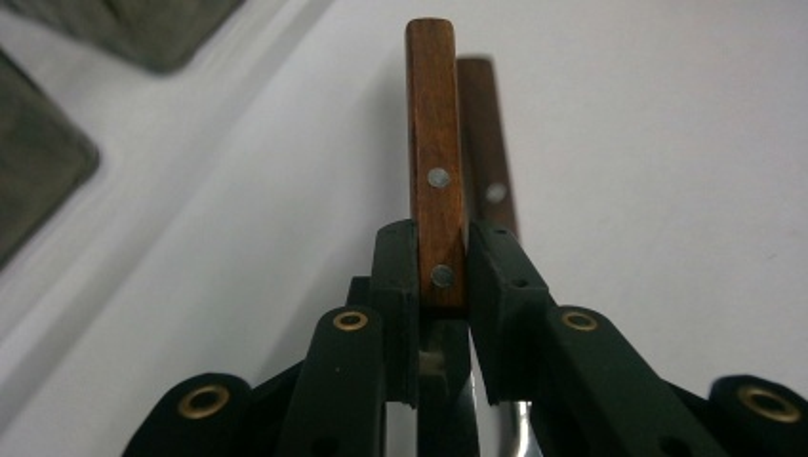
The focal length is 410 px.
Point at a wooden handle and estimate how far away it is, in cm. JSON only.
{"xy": [435, 172], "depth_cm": 9.5}
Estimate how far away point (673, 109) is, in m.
0.17
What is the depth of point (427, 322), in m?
0.09
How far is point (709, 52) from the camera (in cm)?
18.8
